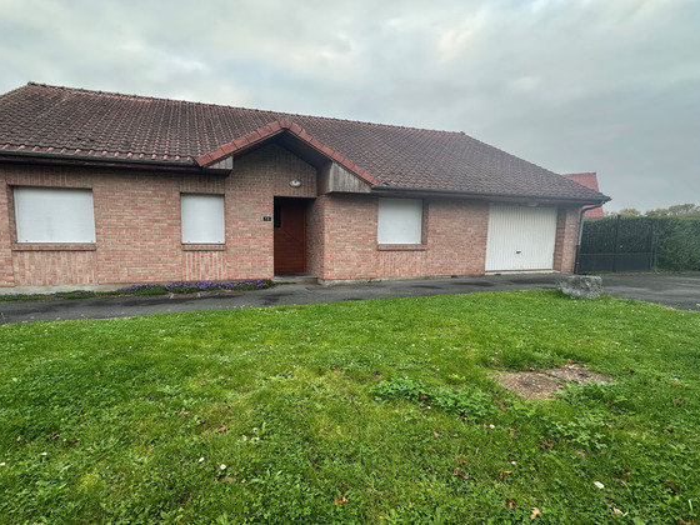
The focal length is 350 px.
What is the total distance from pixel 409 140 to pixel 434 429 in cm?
1399

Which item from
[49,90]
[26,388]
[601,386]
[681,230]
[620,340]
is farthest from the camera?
[681,230]

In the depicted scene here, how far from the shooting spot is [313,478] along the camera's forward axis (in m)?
2.07

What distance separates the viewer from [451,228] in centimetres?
1166

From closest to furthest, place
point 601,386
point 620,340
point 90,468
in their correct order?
point 90,468, point 601,386, point 620,340

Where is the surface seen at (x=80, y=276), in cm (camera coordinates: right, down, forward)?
(-644, 34, 784)

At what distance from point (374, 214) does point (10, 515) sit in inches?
375

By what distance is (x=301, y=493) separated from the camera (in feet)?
6.40

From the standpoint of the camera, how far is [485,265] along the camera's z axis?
12551mm

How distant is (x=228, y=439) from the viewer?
93.4 inches

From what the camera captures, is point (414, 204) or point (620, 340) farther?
point (414, 204)

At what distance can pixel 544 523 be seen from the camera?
6.17ft

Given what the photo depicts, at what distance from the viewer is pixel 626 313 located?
6.62m

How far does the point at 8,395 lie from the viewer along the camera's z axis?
2.77 metres

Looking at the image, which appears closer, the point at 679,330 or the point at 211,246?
the point at 679,330

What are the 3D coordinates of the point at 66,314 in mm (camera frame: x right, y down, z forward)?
(-5125, 937, 5914)

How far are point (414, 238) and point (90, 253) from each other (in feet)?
29.4

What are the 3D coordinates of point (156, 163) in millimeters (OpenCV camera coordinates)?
(-4491, -2302, 7749)

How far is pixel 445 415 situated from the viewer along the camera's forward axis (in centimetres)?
281

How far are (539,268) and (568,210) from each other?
7.50 ft

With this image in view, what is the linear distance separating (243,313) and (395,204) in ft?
21.2

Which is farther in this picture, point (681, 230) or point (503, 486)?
point (681, 230)

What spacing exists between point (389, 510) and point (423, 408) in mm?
1127
